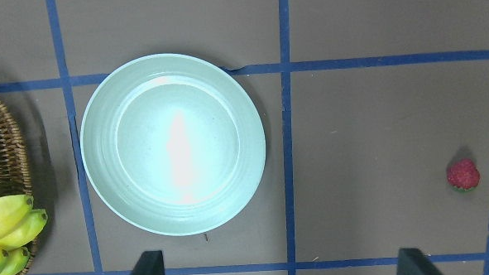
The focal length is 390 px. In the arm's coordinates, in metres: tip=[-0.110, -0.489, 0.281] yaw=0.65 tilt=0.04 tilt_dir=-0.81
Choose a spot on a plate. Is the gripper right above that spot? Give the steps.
Plate: at (173, 143)
Spot straight below the gripper: (267, 138)
Error right in the image: about -0.104 m
Error up in the image: about -0.004 m
Image right, in the arm's axes = (cos(yaw), sin(yaw)) = (cos(0.65), sin(0.65)) = (0.796, 0.605)
Image up, in the arm's axes = (-sin(yaw), cos(yaw)) = (-0.605, 0.796)
Move = error right * image right + error up * image up = -0.104 * (0.796, 0.605) + (-0.004) * (-0.605, 0.796) = (-0.080, -0.066) m
Goal = tip + move = (-0.110, -0.489) + (-0.080, -0.066) = (-0.190, -0.555) m
Length of the move = sqrt((-0.080)^2 + (-0.066)^2) = 0.104 m
Lined up (within 0.02 m)? 0.104 >= 0.02, so no
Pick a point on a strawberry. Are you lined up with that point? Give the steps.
Strawberry: at (463, 173)
Spot straight below the gripper: (267, 138)
Error right in the image: about 0.209 m
Error up in the image: about -0.037 m
Image right, in the arm's axes = (cos(yaw), sin(yaw)) = (cos(0.65), sin(0.65)) = (0.796, 0.605)
Image up, in the arm's axes = (-sin(yaw), cos(yaw)) = (-0.605, 0.796)
Move = error right * image right + error up * image up = 0.209 * (0.796, 0.605) + (-0.037) * (-0.605, 0.796) = (0.189, 0.097) m
Goal = tip + move = (-0.110, -0.489) + (0.189, 0.097) = (0.079, -0.392) m
Length of the move = sqrt(0.189^2 + 0.097^2) = 0.212 m
Lined up (within 0.02 m)? 0.212 >= 0.02, so no
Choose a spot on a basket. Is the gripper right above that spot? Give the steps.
Basket: at (7, 177)
Spot straight below the gripper: (267, 138)
Error right in the image: about -0.294 m
Error up in the image: about -0.039 m
Image right, in the arm's axes = (cos(yaw), sin(yaw)) = (cos(0.65), sin(0.65)) = (0.796, 0.605)
Image up, in the arm's axes = (-sin(yaw), cos(yaw)) = (-0.605, 0.796)
Move = error right * image right + error up * image up = -0.294 * (0.796, 0.605) + (-0.039) * (-0.605, 0.796) = (-0.210, -0.209) m
Goal = tip + move = (-0.110, -0.489) + (-0.210, -0.209) = (-0.320, -0.698) m
Length of the move = sqrt((-0.210)^2 + (-0.209)^2) = 0.296 m
Lined up (within 0.02 m)? 0.296 >= 0.02, so no
